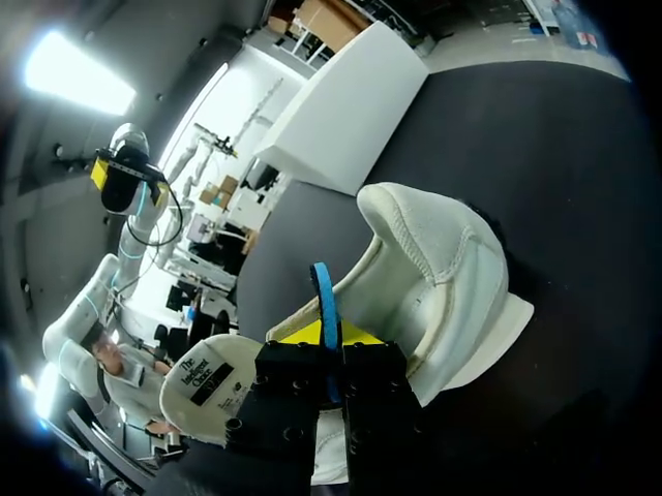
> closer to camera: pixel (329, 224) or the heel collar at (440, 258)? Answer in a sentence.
Of the two, pixel (329, 224) and the heel collar at (440, 258), the one nearest the camera is the heel collar at (440, 258).
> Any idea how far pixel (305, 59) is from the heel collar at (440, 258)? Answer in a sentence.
A string stretched from pixel (305, 59) to the heel collar at (440, 258) would measure 5.102 meters.
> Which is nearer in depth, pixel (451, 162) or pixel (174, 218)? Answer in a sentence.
Between pixel (451, 162) and pixel (174, 218), the one that comes first in depth is pixel (451, 162).
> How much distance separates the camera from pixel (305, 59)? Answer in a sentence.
The distance from the camera to pixel (305, 59) is 3.355 meters.
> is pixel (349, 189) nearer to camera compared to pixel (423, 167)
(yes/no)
No.
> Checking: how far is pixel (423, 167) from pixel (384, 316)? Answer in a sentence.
The vector from pixel (423, 167) to pixel (384, 316) has a length of 0.184 meters.
